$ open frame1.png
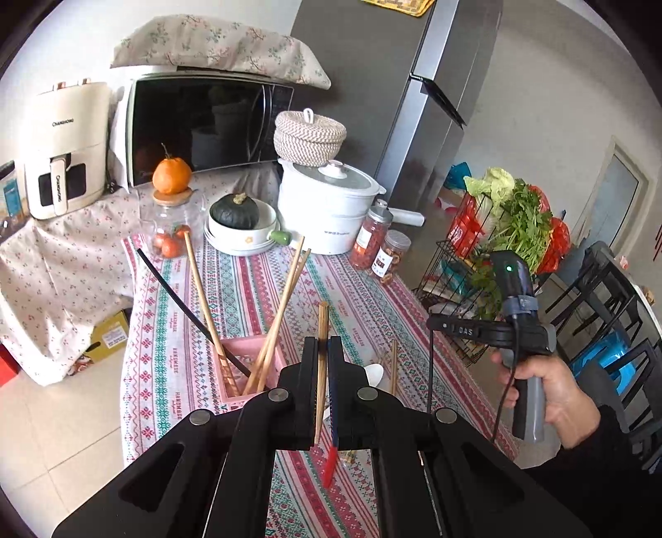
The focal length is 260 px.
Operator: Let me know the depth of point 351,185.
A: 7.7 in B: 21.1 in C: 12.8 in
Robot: B
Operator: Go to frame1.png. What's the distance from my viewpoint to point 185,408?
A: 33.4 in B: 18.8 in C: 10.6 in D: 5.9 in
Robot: C
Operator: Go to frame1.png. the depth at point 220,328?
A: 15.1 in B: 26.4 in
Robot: A
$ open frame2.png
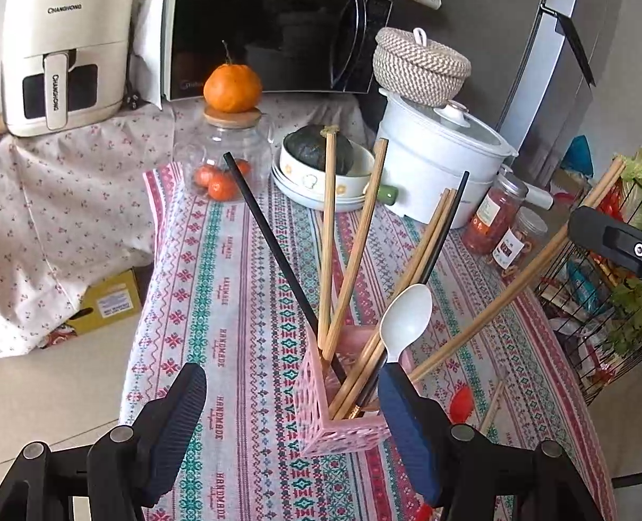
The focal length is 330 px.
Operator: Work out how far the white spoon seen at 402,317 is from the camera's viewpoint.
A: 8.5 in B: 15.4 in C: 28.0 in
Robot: A
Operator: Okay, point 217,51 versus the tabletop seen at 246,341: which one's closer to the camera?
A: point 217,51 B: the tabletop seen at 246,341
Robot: B
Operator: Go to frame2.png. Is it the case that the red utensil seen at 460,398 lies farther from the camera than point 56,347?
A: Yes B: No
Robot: B
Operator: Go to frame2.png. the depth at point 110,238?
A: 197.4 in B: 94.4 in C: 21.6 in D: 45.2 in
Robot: C
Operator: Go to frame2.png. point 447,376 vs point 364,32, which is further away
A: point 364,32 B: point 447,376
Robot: A
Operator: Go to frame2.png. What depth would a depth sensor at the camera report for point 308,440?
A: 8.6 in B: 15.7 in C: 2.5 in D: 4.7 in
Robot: A
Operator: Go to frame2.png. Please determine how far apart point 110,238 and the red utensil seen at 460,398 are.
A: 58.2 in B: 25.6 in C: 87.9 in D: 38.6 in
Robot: B
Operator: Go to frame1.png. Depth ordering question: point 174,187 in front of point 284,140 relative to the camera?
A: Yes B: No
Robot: A
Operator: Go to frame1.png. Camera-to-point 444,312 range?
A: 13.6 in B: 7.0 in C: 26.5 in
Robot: C
